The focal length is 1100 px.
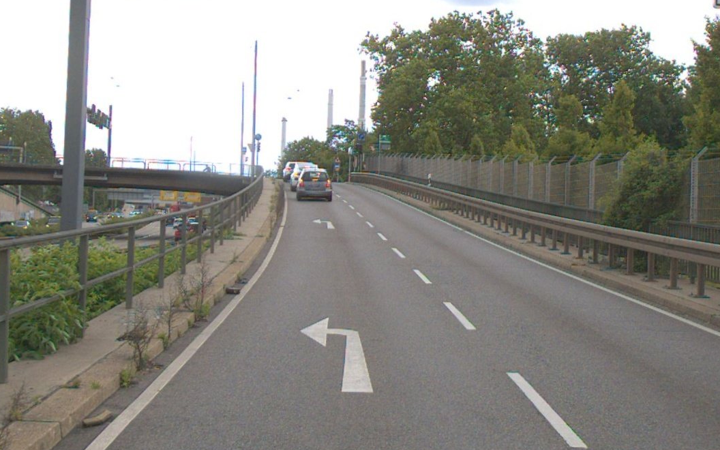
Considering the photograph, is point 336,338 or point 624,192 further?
point 624,192

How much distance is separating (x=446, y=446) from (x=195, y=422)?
1.78 meters

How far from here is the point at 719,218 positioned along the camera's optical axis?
1855 cm

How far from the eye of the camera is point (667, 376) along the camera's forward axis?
9.95m

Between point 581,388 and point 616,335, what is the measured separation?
11.8ft

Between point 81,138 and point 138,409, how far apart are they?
980 centimetres

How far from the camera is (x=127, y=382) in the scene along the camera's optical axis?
28.8ft

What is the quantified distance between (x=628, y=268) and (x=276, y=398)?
45.6 ft

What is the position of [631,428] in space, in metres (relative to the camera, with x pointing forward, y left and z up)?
(7.64, -1.89, -1.35)

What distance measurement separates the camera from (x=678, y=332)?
13262 mm

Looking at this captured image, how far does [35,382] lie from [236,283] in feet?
32.1

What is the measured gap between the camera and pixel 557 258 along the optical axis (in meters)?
24.6

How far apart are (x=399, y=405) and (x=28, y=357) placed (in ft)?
10.4

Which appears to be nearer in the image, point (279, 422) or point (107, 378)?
point (279, 422)

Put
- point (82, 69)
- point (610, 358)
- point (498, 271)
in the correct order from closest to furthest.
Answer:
point (610, 358) → point (82, 69) → point (498, 271)

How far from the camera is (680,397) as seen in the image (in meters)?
8.86

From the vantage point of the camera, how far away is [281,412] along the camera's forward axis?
797 cm

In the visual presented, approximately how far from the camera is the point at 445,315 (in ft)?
47.3

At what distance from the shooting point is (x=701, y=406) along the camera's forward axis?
27.8 feet

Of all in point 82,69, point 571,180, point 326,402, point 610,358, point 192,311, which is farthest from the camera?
point 571,180

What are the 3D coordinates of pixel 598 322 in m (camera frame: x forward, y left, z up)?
(14.02, -3.06, -1.18)

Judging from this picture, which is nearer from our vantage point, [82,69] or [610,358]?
[610,358]

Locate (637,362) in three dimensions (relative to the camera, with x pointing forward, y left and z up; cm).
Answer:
(1066, -270, -128)
